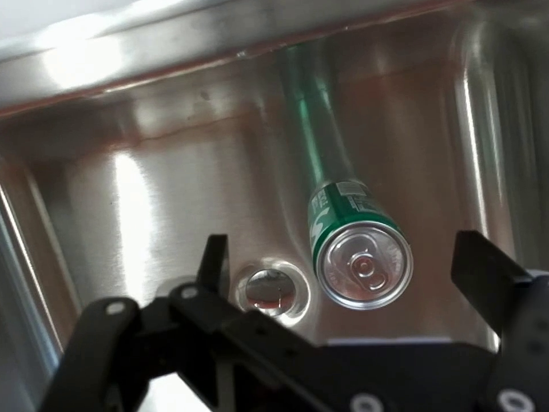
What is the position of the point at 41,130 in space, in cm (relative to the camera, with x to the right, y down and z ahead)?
(-17.4, -5.7, 30.6)

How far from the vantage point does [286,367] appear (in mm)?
79

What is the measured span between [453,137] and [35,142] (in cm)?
30.9

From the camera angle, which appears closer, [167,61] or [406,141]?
[167,61]

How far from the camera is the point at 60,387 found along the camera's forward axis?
80 mm

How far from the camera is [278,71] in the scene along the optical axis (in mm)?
297

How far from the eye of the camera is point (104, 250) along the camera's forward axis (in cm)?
34.1

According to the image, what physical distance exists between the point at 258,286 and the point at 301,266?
40mm

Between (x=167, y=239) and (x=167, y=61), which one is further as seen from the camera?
(x=167, y=239)

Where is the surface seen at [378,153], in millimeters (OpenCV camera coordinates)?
(78, -39, 316)

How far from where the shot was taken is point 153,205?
1.091 feet

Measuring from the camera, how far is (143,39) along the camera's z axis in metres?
0.200

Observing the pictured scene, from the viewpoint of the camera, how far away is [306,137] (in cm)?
31.7

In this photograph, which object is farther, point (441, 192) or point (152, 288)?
point (152, 288)

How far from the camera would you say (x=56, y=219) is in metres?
0.332

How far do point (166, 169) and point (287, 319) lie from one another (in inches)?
6.44

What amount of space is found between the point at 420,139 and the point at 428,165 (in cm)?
2.0

